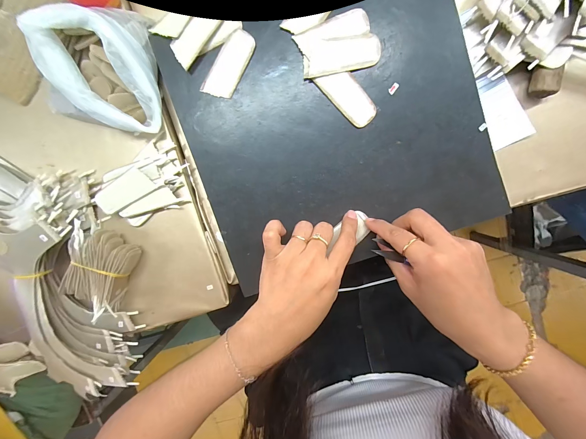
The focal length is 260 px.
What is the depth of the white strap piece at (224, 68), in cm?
27.3
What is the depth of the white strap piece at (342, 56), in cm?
26.3
